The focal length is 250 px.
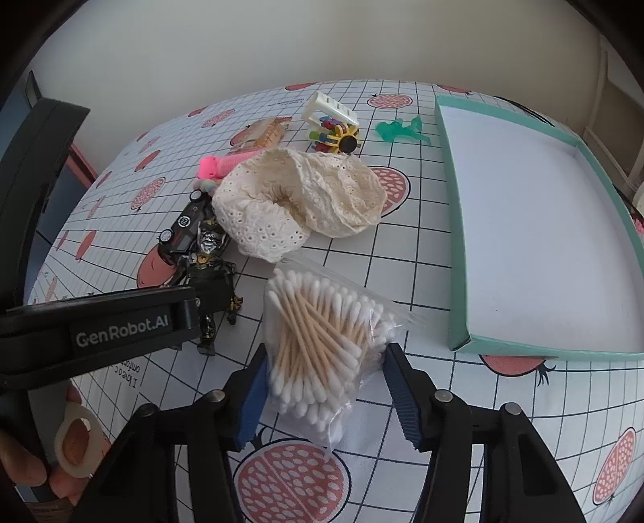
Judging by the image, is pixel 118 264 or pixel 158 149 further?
pixel 158 149

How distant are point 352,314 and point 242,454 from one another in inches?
4.48

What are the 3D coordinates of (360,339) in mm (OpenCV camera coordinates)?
(16, 26, 115)

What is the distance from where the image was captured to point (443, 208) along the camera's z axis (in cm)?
18.1

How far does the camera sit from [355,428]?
0.398 feet

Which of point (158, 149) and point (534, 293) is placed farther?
point (158, 149)

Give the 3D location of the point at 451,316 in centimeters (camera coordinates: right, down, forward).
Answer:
(7.5, 2.0, 13.6)

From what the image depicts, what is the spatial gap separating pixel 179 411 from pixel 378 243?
159mm

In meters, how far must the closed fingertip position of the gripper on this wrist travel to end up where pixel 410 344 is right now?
0.050

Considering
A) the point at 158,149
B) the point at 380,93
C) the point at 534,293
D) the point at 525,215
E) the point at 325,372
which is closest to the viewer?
the point at 325,372

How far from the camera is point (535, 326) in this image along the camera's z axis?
120mm

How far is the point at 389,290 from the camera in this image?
0.157 meters

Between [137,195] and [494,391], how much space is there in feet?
1.716

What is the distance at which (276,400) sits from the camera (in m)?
0.108

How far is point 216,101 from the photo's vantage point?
1.580ft

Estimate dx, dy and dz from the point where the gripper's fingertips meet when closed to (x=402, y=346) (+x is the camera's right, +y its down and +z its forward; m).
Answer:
(0.044, 0.001, 0.009)

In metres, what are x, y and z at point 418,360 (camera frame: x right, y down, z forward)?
(0.054, 0.045, 0.133)

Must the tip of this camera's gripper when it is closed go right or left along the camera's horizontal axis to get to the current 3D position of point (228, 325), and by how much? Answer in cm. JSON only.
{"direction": "left", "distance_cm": 7.1}

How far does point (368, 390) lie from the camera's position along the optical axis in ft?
0.429

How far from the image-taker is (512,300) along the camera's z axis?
132 mm

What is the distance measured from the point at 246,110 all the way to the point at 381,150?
12.76 inches

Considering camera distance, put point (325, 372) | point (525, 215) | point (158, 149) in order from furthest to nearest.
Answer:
point (158, 149) → point (525, 215) → point (325, 372)

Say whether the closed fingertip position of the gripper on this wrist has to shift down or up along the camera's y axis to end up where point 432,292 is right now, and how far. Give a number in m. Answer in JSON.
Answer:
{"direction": "up", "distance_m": 0.031}

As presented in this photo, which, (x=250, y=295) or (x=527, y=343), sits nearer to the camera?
(x=527, y=343)

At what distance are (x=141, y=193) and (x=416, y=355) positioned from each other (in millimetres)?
461

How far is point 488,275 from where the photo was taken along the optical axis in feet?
0.472

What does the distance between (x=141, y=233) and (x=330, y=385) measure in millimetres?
306
